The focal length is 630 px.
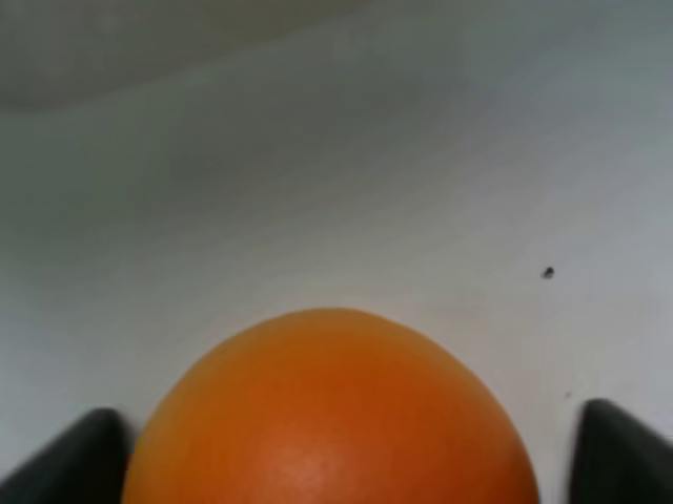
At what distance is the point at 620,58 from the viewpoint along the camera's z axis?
124mm

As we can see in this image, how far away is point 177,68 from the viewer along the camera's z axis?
118mm

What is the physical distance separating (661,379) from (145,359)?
0.107 metres

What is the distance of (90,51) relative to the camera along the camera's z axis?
11.7cm

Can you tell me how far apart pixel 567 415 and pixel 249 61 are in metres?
0.097

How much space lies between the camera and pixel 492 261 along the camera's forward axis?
0.129 metres

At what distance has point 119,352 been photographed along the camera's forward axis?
0.125m

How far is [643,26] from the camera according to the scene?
0.124 meters

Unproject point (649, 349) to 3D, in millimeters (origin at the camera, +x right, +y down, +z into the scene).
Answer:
(66, 19, 134)

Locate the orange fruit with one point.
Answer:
[331,421]

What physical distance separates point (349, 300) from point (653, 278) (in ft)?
0.207

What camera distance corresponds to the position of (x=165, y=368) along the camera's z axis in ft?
0.415

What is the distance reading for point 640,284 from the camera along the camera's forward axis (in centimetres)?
13.2

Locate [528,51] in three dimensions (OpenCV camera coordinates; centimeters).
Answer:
(3.7, -3.9, 12.3)
